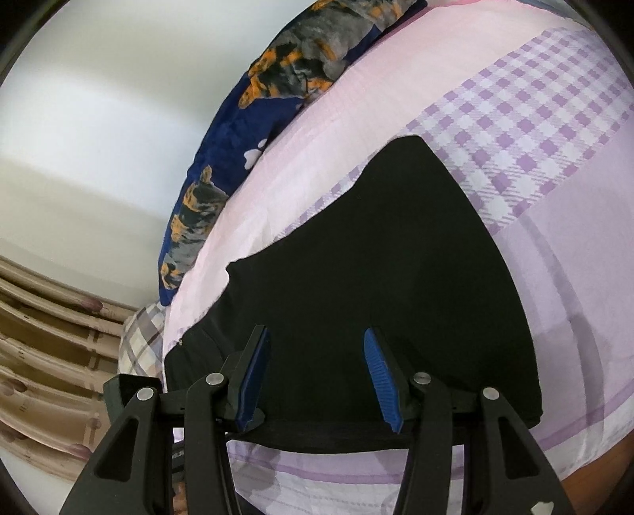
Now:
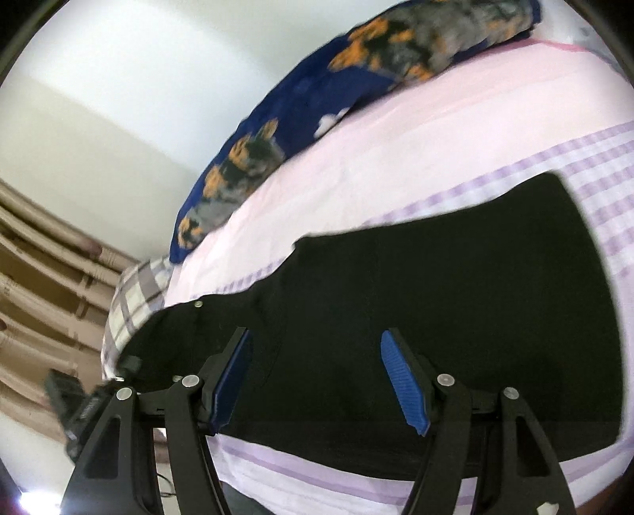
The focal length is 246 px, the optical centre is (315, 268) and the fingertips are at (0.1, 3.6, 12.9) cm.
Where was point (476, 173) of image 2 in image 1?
[354, 165]
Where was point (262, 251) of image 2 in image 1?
[218, 280]
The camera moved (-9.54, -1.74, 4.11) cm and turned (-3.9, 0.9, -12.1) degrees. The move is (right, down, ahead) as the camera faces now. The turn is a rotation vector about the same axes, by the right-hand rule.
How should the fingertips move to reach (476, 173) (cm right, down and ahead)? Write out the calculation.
Same point in image 1: (354, 165)
Lens distortion: too large to triangulate
Depth by eye ≈ 18.2 cm
Right of the camera ≈ 15.3 cm
Down from the camera ≈ -9.0 cm
From the fingertips = (right, down, depth) - fingertips = (15.3, -9.0, 18.2) - (0.1, 3.6, 12.9) = (15.2, -12.6, 5.3) cm
Between the fingers? no
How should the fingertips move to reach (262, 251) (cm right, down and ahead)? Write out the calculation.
Same point in image 1: (218, 280)
Lens distortion: too large to triangulate
Depth by eye ≈ 37.5 cm
Right of the camera ≈ -8.3 cm
Down from the camera ≈ -2.7 cm
From the fingertips = (right, down, depth) - fingertips = (-8.3, -2.7, 37.5) - (0.1, 3.6, 12.9) = (-8.4, -6.3, 24.6) cm
Between the fingers? no
